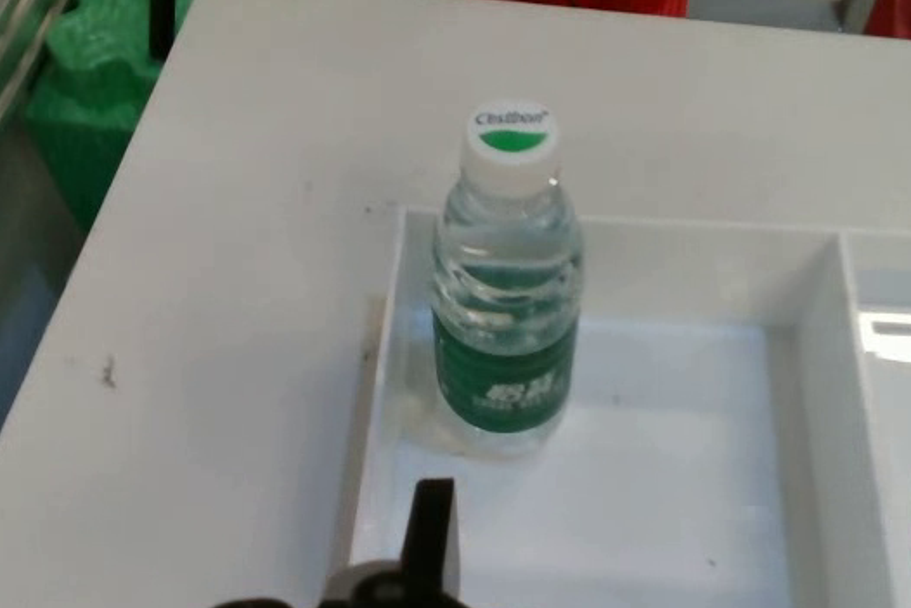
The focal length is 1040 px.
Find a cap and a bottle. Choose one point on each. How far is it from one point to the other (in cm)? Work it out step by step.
Cap: pixel (513, 139), depth ≈ 33.8 cm
Bottle: pixel (510, 252), depth ≈ 36.8 cm
Gap in the image plane ≈ 3.4 cm
Depth gap = 36.8 - 33.8 = 3.0 cm
Straight-line distance = √(gap in the image plane² + depth gap²) = √(3.4² + 3.0²) = 4.5 cm
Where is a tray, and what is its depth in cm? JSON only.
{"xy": [712, 515], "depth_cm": 46.6}
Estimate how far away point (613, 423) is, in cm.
49.2
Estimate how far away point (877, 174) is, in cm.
58.4
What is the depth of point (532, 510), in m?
0.468
